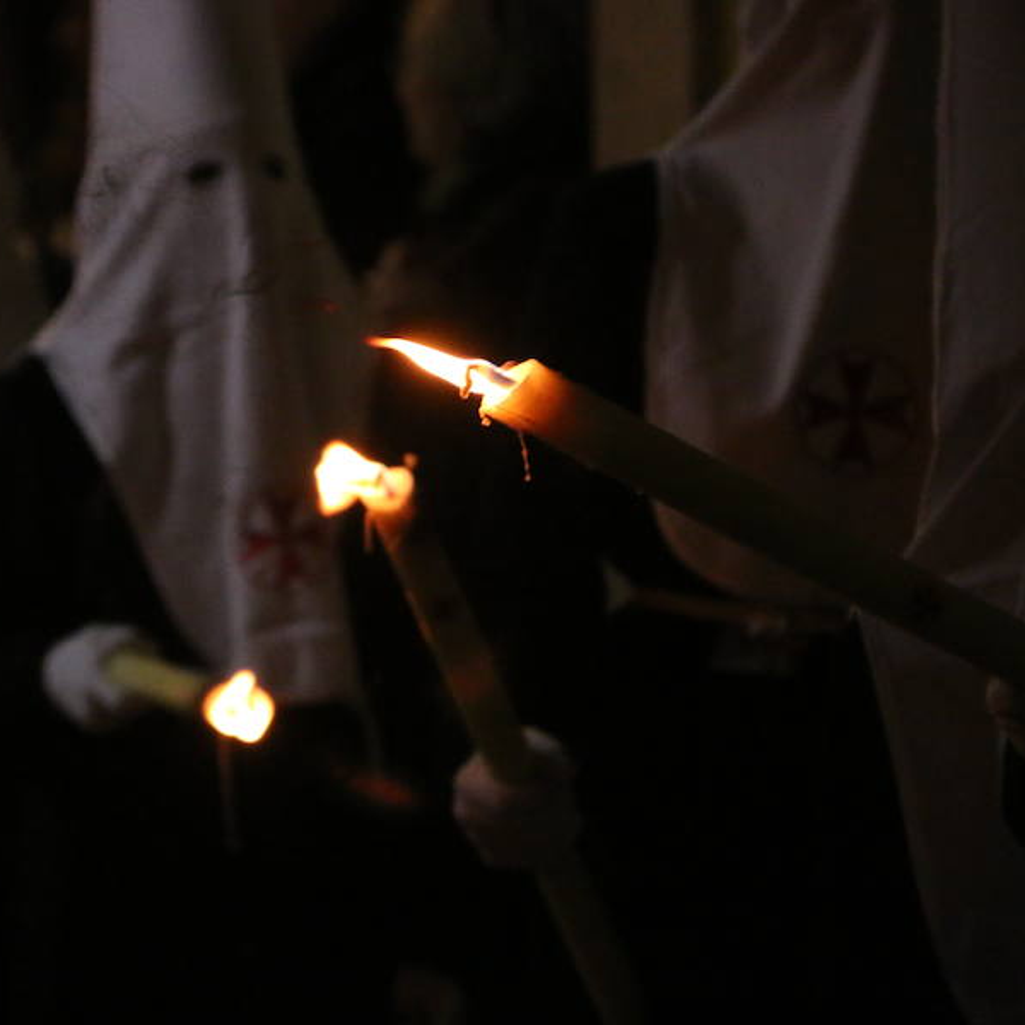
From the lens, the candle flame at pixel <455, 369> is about 119.7cm away.
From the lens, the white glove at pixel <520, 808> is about 151.3cm away.
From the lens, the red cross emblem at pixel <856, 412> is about 164.2cm away.
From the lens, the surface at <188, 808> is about 219.1cm away.
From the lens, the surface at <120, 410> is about 214.5cm away.
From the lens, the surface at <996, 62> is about 150.7cm away.
